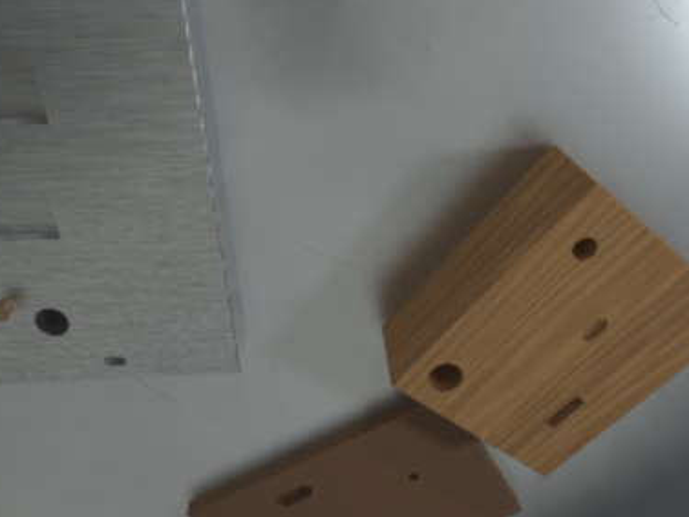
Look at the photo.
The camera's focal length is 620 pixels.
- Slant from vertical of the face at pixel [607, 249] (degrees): 89
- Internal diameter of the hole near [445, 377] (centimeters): 1.8
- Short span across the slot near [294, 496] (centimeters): 1.2
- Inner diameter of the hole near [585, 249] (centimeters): 1.1
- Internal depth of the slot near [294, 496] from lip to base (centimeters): 0.7
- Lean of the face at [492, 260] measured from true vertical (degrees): 0
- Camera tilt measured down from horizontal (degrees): 62
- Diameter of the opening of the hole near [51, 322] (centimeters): 1.6
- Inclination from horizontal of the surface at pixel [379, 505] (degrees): 0
